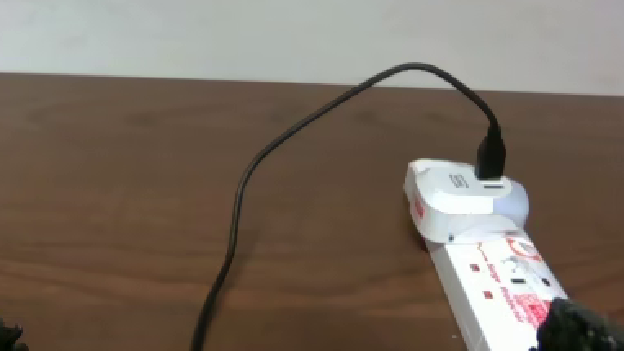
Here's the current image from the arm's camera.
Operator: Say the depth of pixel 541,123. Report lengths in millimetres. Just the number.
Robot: 565
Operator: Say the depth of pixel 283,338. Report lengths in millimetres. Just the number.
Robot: 301
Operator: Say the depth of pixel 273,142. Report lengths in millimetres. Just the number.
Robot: 476
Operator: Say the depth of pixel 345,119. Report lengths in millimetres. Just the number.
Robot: 540
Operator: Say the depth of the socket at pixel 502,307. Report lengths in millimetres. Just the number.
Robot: 306
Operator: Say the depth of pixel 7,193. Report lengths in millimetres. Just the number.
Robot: 393
